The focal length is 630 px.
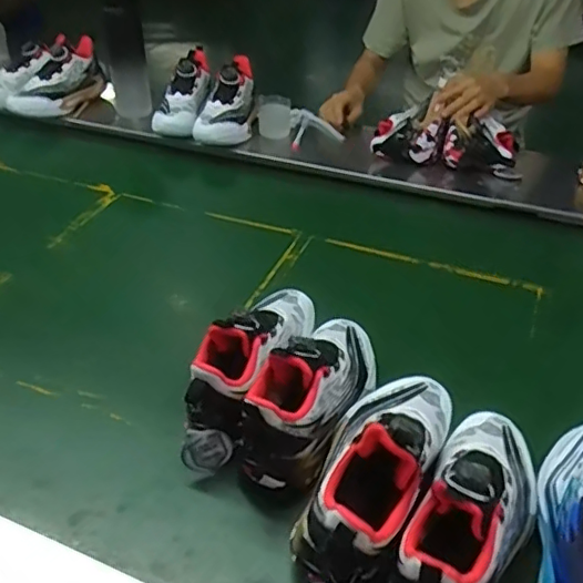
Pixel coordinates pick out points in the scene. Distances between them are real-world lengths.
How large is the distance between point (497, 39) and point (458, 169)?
0.434 metres

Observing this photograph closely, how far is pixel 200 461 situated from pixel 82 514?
0.123m

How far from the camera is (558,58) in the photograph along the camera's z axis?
53.16 inches

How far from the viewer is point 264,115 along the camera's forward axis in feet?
4.175

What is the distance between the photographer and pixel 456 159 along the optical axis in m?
1.128

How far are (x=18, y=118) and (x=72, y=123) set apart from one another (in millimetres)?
118

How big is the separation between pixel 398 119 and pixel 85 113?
716 millimetres

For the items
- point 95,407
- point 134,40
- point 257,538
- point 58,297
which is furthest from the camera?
point 134,40

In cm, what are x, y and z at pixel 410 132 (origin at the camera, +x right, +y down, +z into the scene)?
(21.9, -29.2, 114.8)

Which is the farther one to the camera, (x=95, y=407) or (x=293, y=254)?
(x=293, y=254)

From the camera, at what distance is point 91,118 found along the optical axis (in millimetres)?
1433

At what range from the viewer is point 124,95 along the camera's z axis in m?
1.315

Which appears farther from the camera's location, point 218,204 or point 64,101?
point 64,101

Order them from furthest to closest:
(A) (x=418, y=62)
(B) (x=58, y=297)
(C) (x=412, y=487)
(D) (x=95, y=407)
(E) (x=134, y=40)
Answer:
1. (A) (x=418, y=62)
2. (E) (x=134, y=40)
3. (B) (x=58, y=297)
4. (D) (x=95, y=407)
5. (C) (x=412, y=487)

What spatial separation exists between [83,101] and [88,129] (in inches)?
3.18

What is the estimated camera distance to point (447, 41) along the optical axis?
4.640 ft

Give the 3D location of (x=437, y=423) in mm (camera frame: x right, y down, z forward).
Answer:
(145, 132, 623)

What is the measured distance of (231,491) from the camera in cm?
63.5

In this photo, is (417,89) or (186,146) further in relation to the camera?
(417,89)

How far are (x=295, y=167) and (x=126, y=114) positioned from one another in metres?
0.418

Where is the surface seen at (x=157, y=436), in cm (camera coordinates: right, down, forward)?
(-14.7, 15.9, 68.8)

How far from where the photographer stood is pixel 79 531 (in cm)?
59.9

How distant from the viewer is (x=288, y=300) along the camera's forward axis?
30.74 inches
